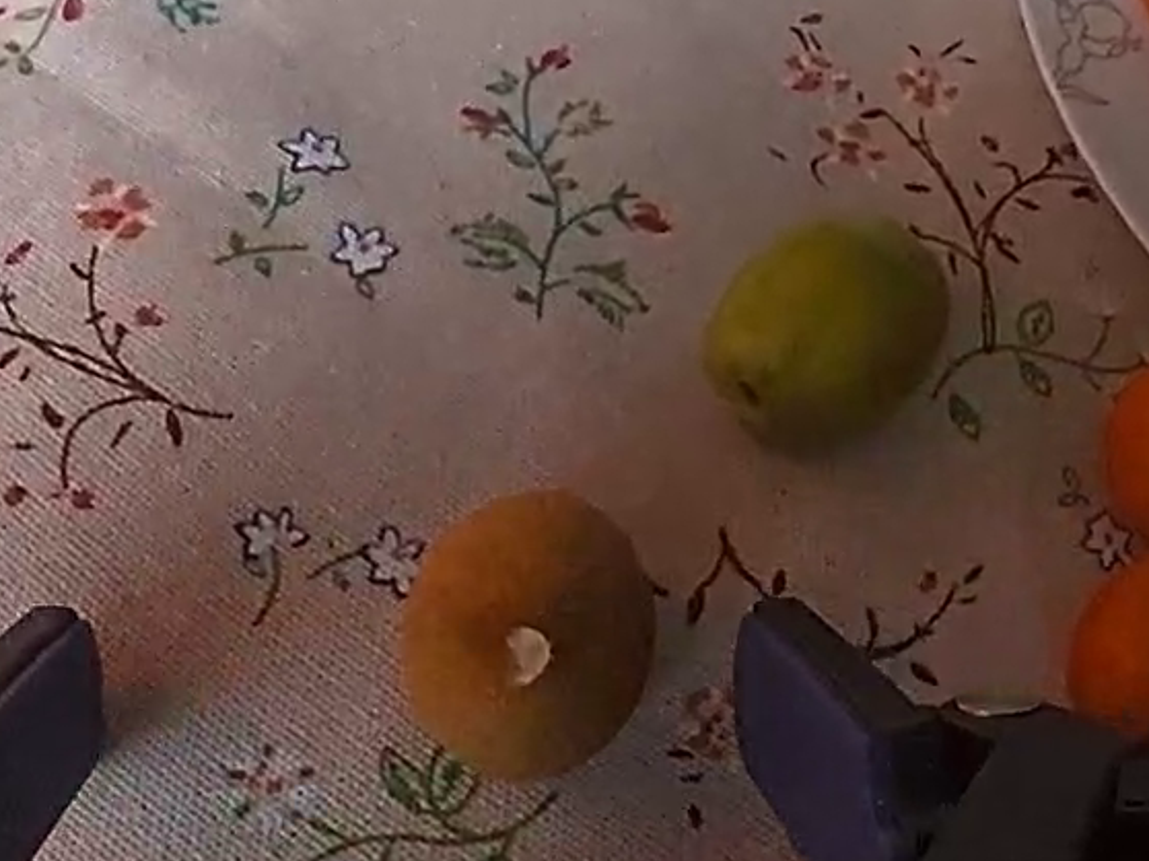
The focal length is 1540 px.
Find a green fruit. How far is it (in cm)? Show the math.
Pixel: (832, 322)
Endpoints: (767, 248), (894, 407)
Apparent span = √((894 - 767)² + (407 - 248)²) = 203 px
Actual span ≈ 2.6 cm
Distance from the camera = focal length · actual span / apparent span = 1540 · 2.6 / 203 = 19.7 cm
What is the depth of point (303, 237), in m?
0.208
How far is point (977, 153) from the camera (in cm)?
23.2
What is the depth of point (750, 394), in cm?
18.7
